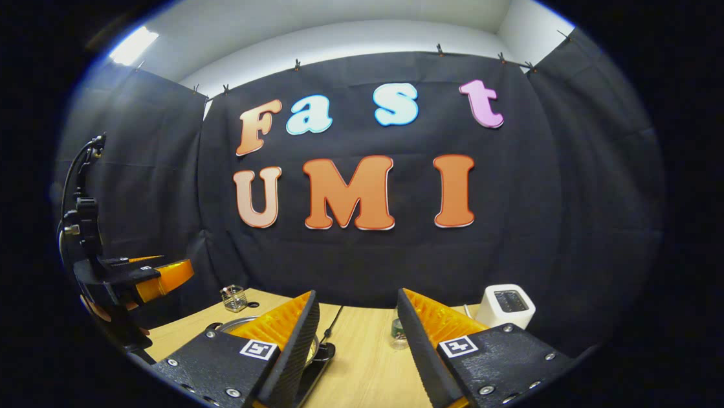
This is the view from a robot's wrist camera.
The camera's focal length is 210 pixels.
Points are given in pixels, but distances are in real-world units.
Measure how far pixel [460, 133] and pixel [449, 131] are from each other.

0.041 meters

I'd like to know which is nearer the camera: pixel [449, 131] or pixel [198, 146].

pixel [449, 131]

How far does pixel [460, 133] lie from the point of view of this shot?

0.693 meters

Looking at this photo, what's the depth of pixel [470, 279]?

0.692 meters

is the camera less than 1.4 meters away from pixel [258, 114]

yes

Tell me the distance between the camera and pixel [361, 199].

0.763 meters

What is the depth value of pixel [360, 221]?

0.766 meters

